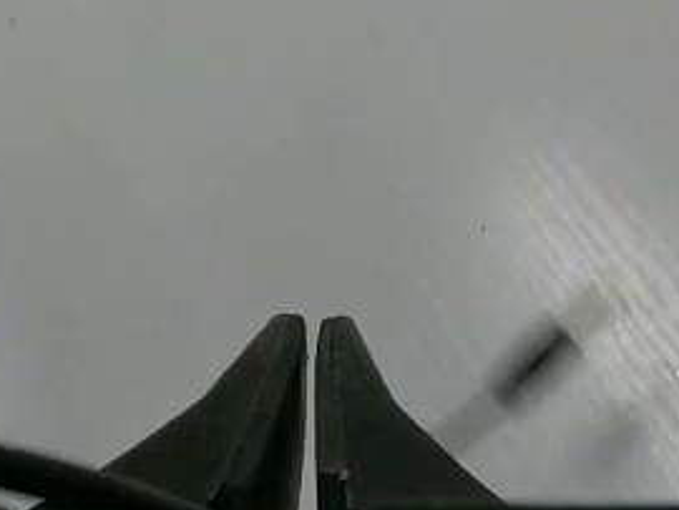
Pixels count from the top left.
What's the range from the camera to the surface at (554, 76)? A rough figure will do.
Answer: approx. 11 in
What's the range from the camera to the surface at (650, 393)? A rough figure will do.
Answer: approx. 9 in
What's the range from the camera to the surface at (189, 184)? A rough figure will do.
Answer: approx. 13 in
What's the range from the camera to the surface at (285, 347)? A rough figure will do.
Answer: approx. 5 in
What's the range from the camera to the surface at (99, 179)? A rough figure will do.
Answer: approx. 13 in
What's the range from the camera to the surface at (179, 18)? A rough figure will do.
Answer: approx. 14 in
